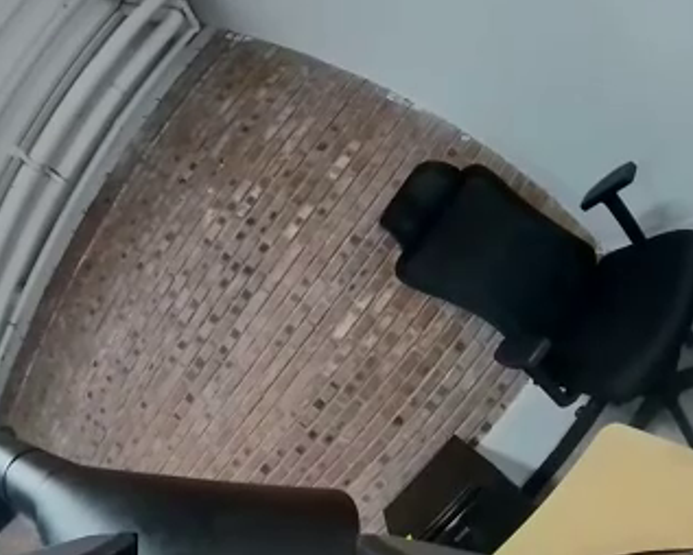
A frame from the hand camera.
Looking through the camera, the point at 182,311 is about 135cm away.
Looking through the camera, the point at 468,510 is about 82cm away.
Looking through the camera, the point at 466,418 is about 129cm away.
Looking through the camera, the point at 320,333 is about 134cm away.
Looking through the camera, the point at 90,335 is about 132cm away.
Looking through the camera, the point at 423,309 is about 137cm away.
